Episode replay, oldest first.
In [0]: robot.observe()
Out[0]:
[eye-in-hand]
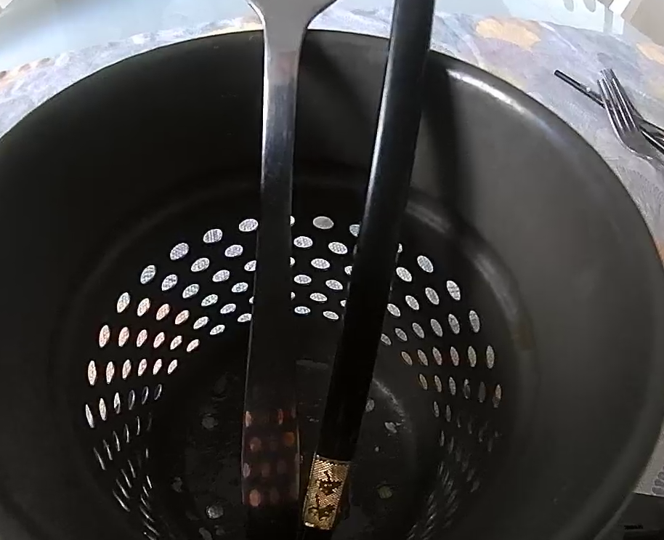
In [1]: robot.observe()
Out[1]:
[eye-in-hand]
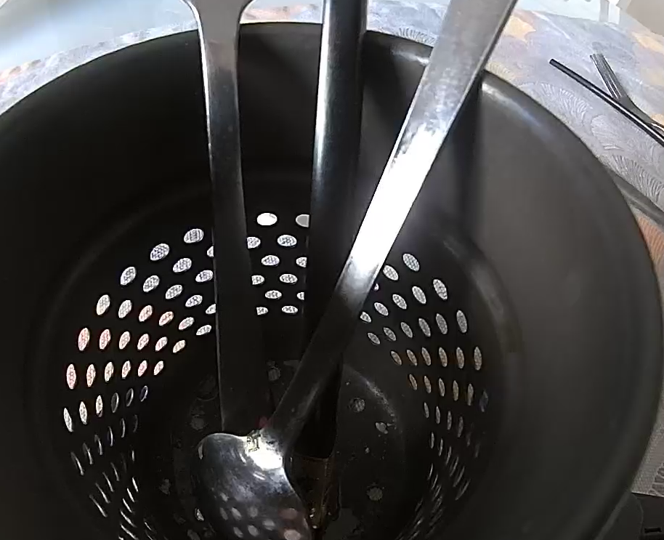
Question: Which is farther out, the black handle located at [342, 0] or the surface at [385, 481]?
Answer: the surface at [385, 481]

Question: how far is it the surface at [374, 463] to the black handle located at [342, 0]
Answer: about 0.099 metres

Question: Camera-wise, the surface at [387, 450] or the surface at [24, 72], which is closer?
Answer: the surface at [387, 450]

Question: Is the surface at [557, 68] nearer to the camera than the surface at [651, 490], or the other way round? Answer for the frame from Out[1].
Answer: the surface at [651, 490]

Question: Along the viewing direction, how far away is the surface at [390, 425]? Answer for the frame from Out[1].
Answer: about 0.108 metres

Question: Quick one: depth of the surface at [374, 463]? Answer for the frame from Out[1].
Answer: about 0.103 metres

